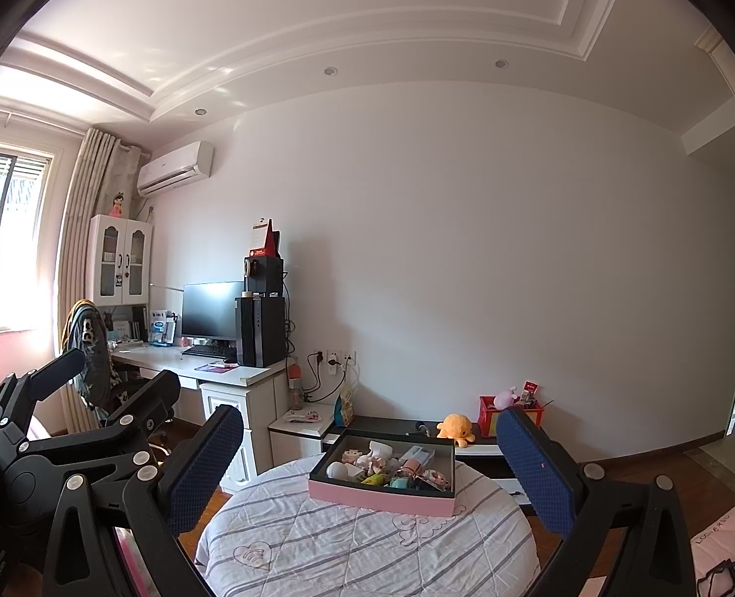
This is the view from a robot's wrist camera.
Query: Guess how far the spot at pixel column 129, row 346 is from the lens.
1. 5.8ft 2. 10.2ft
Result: 1.
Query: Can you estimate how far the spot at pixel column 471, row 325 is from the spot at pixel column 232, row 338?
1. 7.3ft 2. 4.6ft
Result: 2.
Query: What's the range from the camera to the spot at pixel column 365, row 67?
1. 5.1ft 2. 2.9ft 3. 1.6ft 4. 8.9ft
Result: 1.
